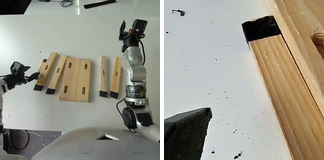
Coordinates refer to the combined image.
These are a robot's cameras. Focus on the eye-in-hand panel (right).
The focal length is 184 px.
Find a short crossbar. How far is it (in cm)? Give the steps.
Position in the image: (288, 88)
Edge pixels: (276, 115), (315, 101)
Apparent size = sqrt((315 - 276)^2 + (115 - 101)^2) = 41 px
Real size: about 2.6 cm
Distance = focal length * real size / apparent size = 184 * 2.6 / 41 = 11.7 cm
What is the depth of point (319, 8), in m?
0.134
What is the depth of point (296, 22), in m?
0.132
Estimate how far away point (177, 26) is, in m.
0.165
